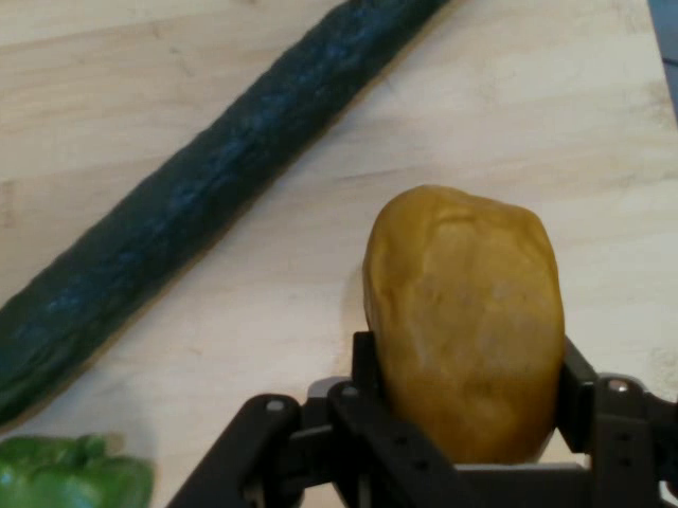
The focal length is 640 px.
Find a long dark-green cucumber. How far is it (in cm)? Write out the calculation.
Location: (191, 212)
Opposite edges: (171, 157), (229, 219)
Span in pixels = √((229 - 171)² + (219 - 157)²) = 85 px
Actual span ≈ 3.5 cm
Depth = focal length · actual span / span in pixels = 640 · 3.5 / 85 = 26.4 cm
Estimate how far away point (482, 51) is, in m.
0.307
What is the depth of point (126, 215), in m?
0.260
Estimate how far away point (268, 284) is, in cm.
28.9
